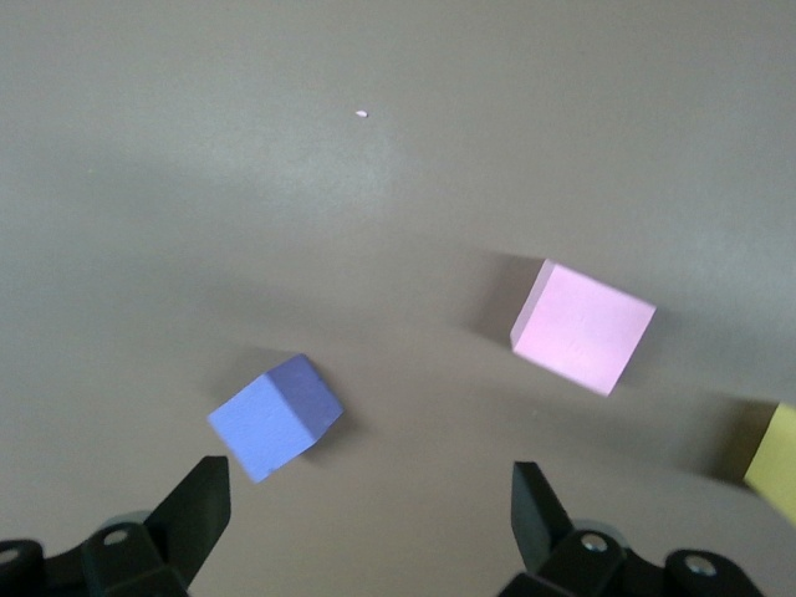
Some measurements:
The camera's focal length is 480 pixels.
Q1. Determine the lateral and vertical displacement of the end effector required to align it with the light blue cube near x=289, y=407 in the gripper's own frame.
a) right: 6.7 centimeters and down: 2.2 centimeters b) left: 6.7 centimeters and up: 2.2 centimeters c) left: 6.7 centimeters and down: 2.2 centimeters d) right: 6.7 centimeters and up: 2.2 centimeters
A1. c) left: 6.7 centimeters and down: 2.2 centimeters

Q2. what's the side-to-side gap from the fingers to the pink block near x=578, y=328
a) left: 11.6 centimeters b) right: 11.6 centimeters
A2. b) right: 11.6 centimeters

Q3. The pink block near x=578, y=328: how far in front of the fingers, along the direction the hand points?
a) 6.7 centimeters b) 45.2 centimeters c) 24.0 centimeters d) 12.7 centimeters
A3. d) 12.7 centimeters

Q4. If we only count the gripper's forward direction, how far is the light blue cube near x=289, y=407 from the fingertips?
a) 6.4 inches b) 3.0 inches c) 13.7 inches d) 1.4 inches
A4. a) 6.4 inches

